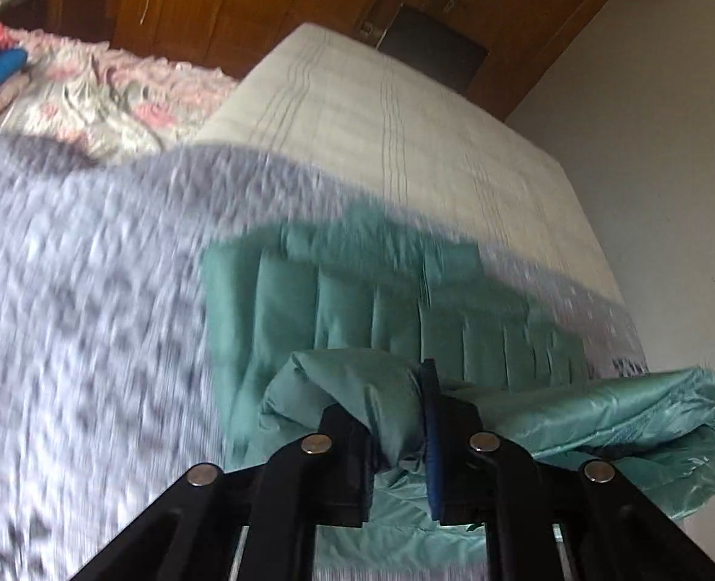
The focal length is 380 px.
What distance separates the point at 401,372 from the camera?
0.12 metres

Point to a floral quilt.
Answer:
[112,98]

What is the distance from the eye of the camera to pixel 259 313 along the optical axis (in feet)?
1.01

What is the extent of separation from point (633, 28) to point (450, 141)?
6.528ft

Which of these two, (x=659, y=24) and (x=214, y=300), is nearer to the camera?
(x=214, y=300)

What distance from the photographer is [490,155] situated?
2.807ft

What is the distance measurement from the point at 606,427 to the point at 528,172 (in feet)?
3.21

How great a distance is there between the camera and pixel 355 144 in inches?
23.20

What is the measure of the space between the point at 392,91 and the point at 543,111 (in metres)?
1.91

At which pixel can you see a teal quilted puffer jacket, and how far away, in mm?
[398, 305], 368 mm

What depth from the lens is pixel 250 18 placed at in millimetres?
1533

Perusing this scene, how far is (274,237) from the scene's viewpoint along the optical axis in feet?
1.21

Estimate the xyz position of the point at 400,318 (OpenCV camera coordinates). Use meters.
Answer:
(0.041, 0.027, 0.360)

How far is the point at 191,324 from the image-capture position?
317 millimetres

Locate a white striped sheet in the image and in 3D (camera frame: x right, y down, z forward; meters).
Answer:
[398, 116], at (0.082, -0.368, 0.728)

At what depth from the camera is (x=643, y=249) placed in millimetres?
1186

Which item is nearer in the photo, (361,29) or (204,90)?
(204,90)

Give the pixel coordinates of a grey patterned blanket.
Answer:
(63, 317)

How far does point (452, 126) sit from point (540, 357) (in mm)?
650

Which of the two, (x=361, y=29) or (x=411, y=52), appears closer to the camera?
(x=411, y=52)

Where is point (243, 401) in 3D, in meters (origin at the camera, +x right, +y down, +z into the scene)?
(-0.088, 0.084, 0.267)
